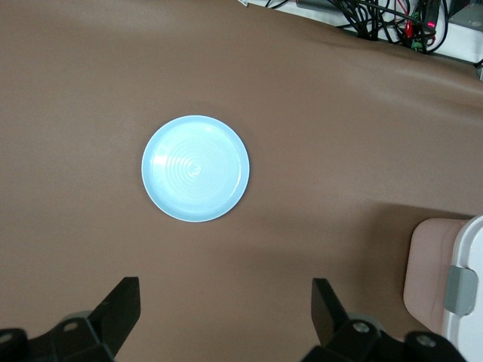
- Which side of the image would the blue plate seen at [196, 168] move toward on its way to the white lidded box seen at [460, 279], the left or the right?
Options: right | left
- right
- Is the blue plate seen at [196, 168] less than 9.5 cm wide?
Options: No | Yes
- No
